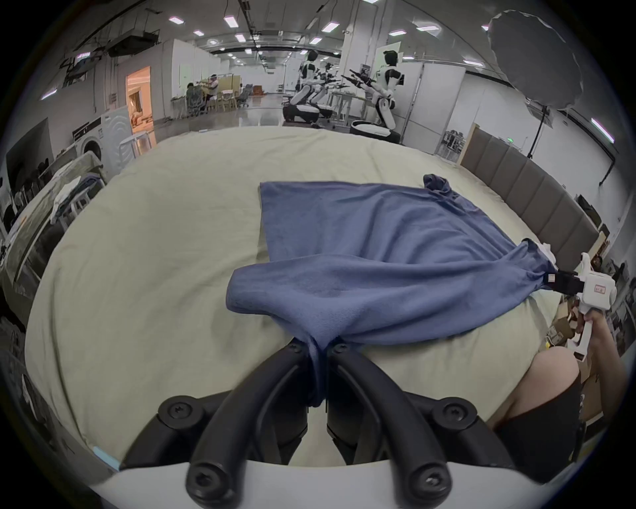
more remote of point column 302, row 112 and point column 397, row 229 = point column 302, row 112
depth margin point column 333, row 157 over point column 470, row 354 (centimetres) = 35
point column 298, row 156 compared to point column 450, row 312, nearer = point column 450, row 312
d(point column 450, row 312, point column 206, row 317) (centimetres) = 26
